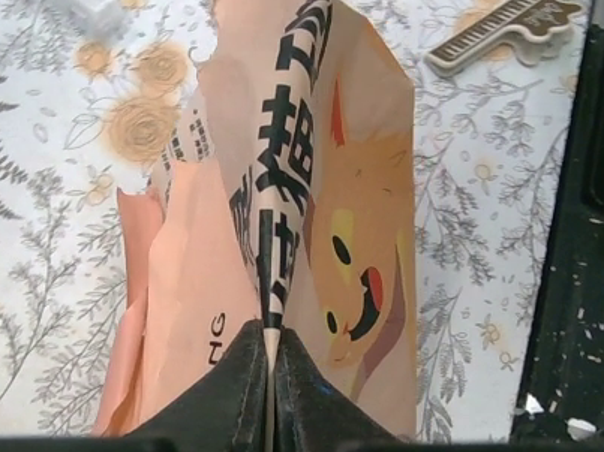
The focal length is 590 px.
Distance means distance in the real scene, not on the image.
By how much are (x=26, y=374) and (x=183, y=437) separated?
0.234 m

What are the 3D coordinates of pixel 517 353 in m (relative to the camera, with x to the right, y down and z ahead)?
(0.115, 0.068, 0.312)

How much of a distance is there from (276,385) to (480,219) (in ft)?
0.843

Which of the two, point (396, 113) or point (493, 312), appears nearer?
point (396, 113)

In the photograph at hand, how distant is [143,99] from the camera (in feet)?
1.104

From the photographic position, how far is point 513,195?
0.347 m

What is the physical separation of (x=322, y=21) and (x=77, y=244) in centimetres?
19.3

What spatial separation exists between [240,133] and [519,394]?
0.231m

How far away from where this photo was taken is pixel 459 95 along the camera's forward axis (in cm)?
36.7

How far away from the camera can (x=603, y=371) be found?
0.318 m

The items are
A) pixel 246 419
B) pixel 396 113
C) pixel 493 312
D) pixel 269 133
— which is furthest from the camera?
pixel 493 312

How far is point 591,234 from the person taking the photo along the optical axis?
0.348 metres

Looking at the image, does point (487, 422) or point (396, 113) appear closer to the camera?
point (396, 113)

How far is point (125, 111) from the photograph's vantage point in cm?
33.2

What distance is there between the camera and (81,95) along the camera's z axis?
33.2 cm

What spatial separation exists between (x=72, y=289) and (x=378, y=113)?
0.180 metres

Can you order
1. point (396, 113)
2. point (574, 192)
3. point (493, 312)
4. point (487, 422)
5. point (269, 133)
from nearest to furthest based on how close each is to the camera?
point (269, 133) < point (396, 113) < point (487, 422) < point (493, 312) < point (574, 192)

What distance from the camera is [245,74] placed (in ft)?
0.524

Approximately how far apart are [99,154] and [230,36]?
0.586 feet

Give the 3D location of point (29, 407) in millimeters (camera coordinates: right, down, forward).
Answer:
(-130, 87, 269)

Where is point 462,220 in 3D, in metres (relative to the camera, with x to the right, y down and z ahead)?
(0.090, -0.003, 0.337)

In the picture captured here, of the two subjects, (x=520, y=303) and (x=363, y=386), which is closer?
(x=363, y=386)

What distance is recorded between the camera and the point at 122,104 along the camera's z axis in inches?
13.14
